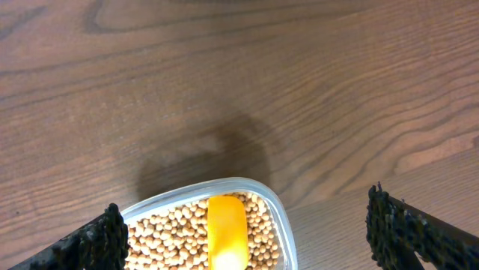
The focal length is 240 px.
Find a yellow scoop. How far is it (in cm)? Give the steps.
Location: (228, 253)
Edges: (207, 233), (247, 233)
Apparent size = 247 - 207 = 40 px
True size: about 3.1 cm
Distance from the camera = focal length * true size / apparent size = 240 * 3.1 / 40 = 18.6 cm
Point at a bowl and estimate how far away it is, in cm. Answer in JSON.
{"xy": [187, 194], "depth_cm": 20.1}
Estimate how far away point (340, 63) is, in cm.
27.7
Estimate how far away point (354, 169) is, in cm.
28.4
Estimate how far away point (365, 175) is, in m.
0.28
